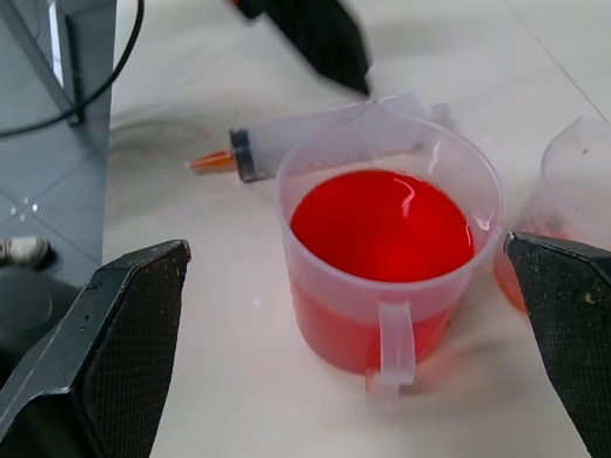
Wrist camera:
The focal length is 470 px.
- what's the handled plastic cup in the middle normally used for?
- Holding, measuring or pouring liquids
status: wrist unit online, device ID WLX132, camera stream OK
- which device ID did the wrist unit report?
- WLX132
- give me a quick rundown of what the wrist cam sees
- A translucent plastic cup with a handle sits on a white tabletop, partly filled with red liquid. Behind it lies a syringe with an orange tip, and another clear container is partly visible at the right. Black gripper fingers show at the lower left and right, with a blurry dark object at the top and grey floor off to the left.
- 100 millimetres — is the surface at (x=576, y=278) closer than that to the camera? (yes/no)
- Yes.
